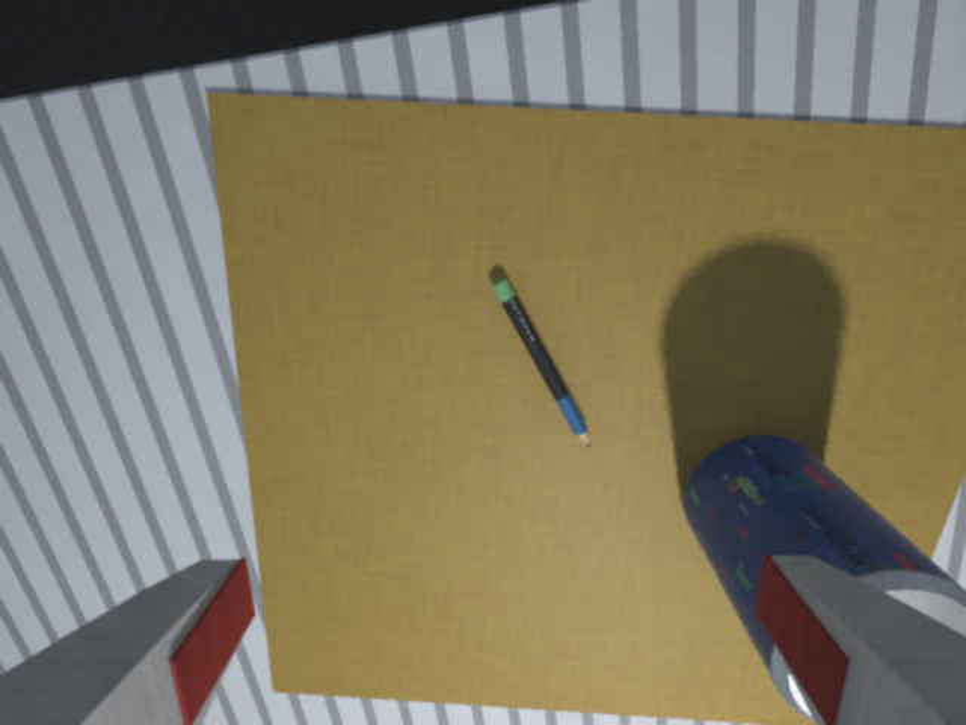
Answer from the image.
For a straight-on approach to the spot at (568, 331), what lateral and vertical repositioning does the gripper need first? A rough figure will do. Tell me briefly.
That's 35 millimeters right and 9 millimeters up.
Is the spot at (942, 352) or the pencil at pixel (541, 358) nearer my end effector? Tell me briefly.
The pencil at pixel (541, 358).
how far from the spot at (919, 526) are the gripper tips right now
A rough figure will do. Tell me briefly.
Close to 309 millimeters.
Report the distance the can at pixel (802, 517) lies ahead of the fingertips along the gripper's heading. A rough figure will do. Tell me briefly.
I'd say 103 millimeters.
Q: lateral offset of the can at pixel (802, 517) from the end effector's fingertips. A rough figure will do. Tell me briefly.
Around 122 millimeters right.
